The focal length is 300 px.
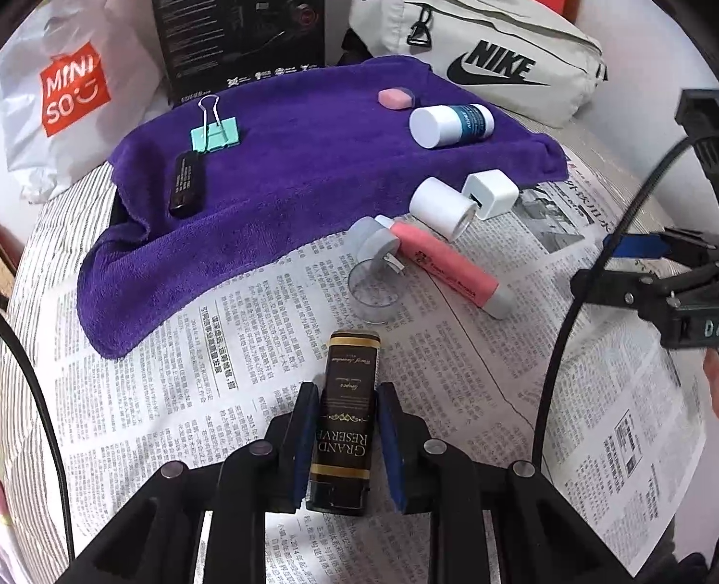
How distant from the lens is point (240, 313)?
0.142 m

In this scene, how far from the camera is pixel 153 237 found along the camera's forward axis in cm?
14.7

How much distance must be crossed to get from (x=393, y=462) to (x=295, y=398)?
0.060 m

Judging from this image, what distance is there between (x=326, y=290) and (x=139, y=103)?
0.340 m

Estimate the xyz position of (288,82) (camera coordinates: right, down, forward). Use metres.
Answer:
(-0.071, -0.222, 0.246)

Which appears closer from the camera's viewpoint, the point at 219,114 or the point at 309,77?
the point at 219,114

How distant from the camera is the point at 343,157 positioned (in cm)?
20.6

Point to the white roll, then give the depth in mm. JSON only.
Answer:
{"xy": [440, 209], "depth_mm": 157}

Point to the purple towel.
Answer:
(303, 176)

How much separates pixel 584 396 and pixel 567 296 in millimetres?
67

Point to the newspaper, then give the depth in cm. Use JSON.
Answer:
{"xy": [236, 348], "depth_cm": 13.2}

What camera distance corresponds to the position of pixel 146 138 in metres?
0.198

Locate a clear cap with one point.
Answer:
(374, 294)

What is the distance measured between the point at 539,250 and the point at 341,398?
0.165m

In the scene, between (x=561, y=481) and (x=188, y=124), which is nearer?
(x=561, y=481)

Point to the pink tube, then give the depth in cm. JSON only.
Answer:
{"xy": [445, 269], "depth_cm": 14.9}

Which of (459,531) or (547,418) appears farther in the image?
(547,418)

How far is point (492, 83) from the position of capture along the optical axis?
28.8 centimetres

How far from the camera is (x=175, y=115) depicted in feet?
0.685

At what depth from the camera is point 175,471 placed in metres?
0.055

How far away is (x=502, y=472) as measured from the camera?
6.4cm

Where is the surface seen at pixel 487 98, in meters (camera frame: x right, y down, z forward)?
(0.176, -0.268, 0.313)
